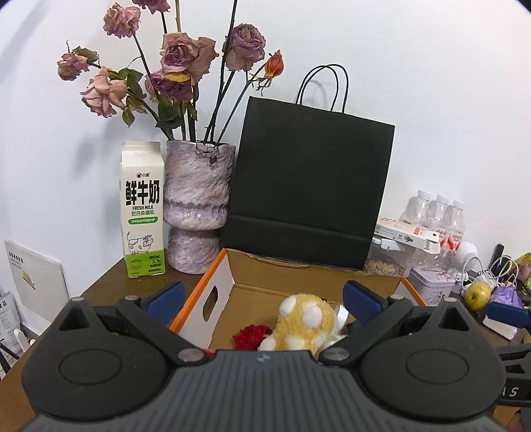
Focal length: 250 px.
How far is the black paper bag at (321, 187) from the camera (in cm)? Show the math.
Real size ≈ 24.9 cm
Edge pixels: (234, 170), (381, 200)
Size in pixels = √((381 − 234)² + (200 − 170)²) = 150 px
Depth = focal length × real size ÷ size in pixels = 250 × 24.9 ÷ 150 = 41.5 cm
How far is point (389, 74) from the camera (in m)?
0.42
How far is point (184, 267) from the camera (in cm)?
43.8
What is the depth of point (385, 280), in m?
0.40
